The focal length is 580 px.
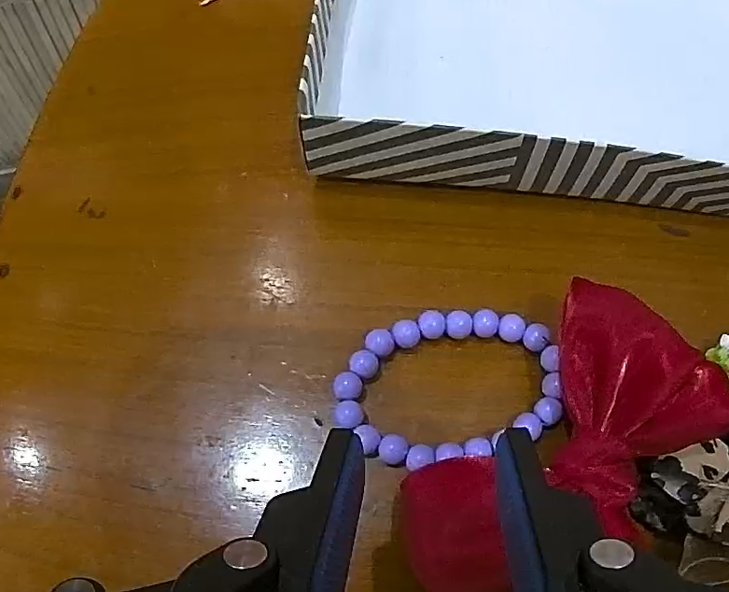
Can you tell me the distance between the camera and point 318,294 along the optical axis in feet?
0.667

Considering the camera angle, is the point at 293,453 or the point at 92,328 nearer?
the point at 293,453

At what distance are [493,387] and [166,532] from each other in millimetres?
120

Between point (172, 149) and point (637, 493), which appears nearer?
point (637, 493)

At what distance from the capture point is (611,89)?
238 mm

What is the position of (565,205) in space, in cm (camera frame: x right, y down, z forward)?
(7.9, -3.6, 21.5)

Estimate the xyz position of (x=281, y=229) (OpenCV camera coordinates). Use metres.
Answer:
(-0.032, -0.025, 0.216)

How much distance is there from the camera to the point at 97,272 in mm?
212

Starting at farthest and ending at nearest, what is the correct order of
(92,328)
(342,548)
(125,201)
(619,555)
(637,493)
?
(125,201) > (92,328) > (637,493) > (342,548) > (619,555)

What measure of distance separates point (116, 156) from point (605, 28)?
0.249 meters

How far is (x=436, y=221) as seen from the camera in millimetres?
214

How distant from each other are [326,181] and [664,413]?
0.150m

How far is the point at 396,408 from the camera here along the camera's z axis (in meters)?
0.184

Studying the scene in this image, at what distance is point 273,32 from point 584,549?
0.883 feet

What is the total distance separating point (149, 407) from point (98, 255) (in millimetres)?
69

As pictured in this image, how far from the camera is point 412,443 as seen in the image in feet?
0.588

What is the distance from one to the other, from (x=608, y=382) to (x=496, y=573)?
65 mm

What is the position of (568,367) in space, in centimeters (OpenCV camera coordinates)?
(6.0, 2.1, 16.2)

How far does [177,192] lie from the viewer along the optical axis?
0.740 ft

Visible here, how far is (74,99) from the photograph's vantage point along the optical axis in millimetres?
256

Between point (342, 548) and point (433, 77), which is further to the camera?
point (433, 77)

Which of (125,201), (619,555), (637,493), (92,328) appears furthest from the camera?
(125,201)

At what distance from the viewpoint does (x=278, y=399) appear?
18.8 centimetres
